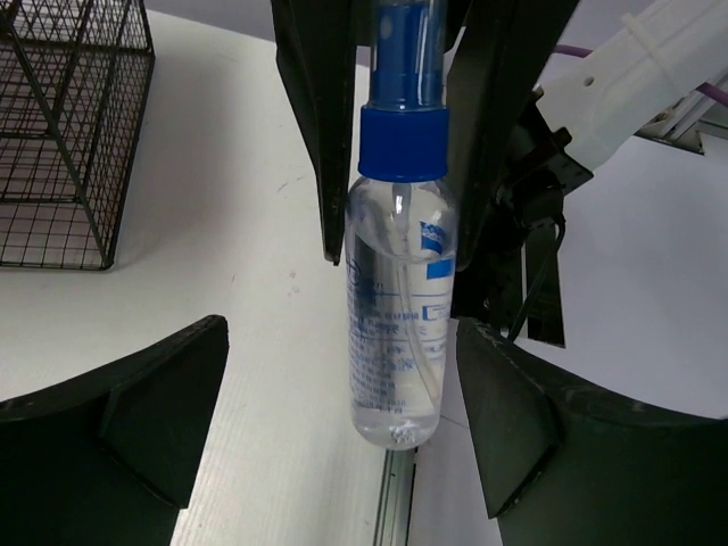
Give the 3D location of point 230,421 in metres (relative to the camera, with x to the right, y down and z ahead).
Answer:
(-0.094, 0.108, 0.334)

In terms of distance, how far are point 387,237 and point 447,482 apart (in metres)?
0.28

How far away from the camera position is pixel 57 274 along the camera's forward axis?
0.37 metres

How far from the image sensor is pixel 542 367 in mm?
97

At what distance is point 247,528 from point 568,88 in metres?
0.38

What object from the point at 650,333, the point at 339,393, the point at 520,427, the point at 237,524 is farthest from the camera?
the point at 650,333

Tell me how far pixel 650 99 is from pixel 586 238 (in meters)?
0.22

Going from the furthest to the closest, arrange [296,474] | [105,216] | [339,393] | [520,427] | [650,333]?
1. [650,333]
2. [105,216]
3. [339,393]
4. [296,474]
5. [520,427]

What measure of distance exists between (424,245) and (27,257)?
38.2 centimetres

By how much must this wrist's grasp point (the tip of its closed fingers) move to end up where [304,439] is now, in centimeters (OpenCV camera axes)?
(-3.3, 10.6, 18.8)

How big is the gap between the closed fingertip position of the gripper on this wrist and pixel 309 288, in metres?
0.26

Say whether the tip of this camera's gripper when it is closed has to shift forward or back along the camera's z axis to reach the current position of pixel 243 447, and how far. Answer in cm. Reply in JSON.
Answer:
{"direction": "forward", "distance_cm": 17.7}

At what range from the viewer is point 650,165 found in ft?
1.92

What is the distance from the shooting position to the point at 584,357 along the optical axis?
41.8 centimetres

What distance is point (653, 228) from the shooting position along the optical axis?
527 mm

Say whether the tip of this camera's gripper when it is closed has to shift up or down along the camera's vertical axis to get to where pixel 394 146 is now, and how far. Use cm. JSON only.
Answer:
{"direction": "up", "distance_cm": 4.9}

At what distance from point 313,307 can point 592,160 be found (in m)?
0.25

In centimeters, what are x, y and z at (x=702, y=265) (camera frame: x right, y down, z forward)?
(40.1, -1.4, 51.0)

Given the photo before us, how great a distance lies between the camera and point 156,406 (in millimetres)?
98

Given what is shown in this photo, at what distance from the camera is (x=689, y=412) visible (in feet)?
1.35

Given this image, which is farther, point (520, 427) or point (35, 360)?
point (35, 360)

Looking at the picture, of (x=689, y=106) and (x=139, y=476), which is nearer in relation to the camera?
(x=139, y=476)

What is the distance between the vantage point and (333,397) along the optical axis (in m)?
0.36

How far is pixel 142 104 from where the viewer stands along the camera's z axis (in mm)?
477

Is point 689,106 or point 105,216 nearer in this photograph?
point 105,216

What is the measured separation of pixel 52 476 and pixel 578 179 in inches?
14.70

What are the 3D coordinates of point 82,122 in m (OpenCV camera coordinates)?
(-0.273, -0.155, 0.441)
